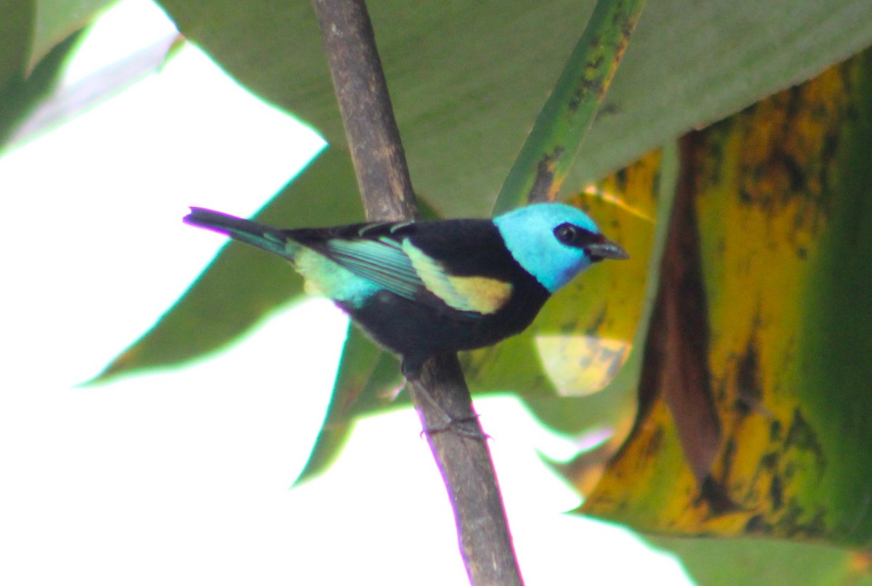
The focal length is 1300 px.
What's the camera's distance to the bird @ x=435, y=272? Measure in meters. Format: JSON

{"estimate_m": 0.367}

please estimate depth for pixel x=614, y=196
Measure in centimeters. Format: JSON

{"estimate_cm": 38.9}

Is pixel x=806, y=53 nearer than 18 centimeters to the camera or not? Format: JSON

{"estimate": false}

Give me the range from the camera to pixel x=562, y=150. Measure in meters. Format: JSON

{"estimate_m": 0.319}

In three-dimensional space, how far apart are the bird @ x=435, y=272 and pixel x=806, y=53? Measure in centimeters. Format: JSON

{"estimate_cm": 11.6}

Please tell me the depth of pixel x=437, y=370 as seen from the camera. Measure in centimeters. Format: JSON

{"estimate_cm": 37.4}

